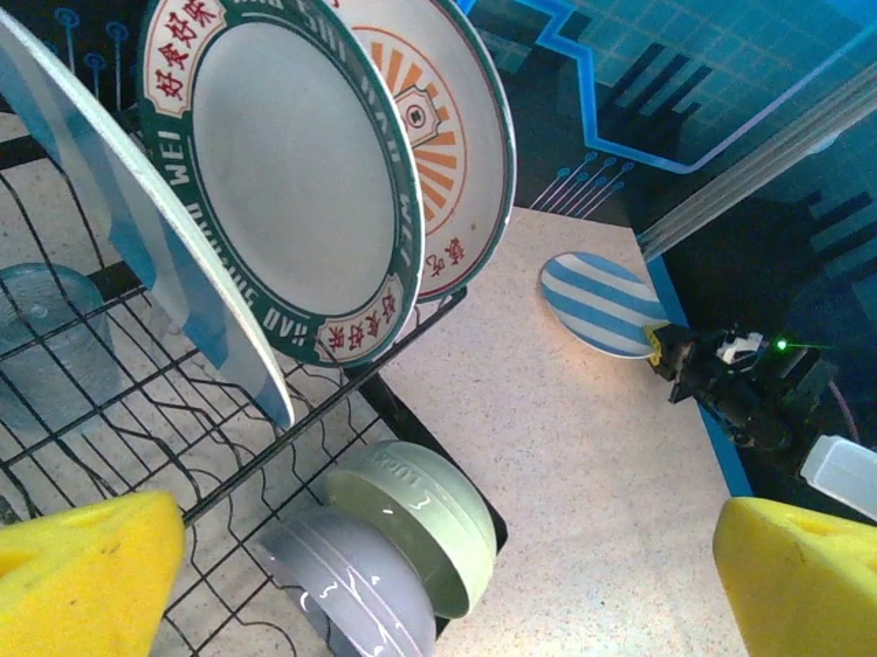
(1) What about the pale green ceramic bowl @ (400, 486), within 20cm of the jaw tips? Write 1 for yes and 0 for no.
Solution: 0
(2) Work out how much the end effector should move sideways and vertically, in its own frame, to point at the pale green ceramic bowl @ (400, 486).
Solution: left 3.2cm, then down 19.7cm
